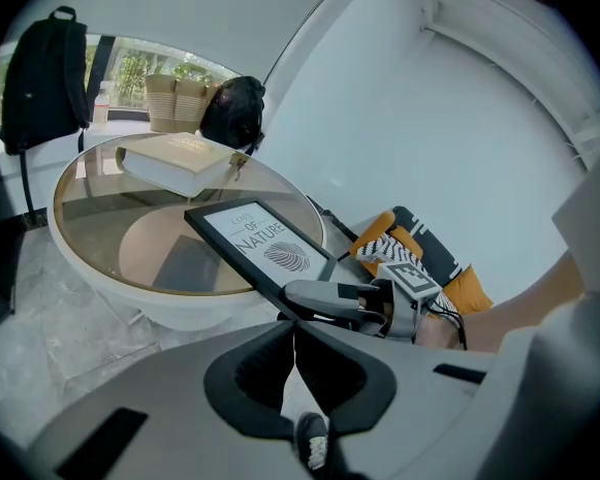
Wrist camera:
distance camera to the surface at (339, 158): 64.6 inches
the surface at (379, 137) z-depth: 54.3 inches
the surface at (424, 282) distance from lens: 6.9 inches
